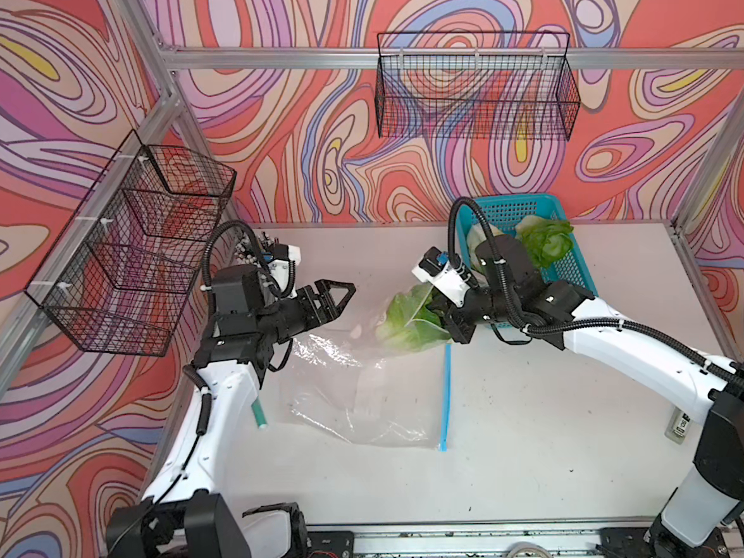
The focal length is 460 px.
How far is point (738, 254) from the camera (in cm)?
103.4
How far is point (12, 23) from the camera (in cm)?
60.8
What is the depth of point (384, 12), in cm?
87.0
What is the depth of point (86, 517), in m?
0.730
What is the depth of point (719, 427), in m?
0.444
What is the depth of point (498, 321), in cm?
67.8
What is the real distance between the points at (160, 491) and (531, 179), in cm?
98.8
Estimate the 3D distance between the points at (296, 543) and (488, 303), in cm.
44.2
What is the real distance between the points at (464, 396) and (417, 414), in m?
0.101
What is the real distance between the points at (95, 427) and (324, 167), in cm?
69.3
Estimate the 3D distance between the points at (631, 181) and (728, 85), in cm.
28.6
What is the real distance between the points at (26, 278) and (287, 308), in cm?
32.0
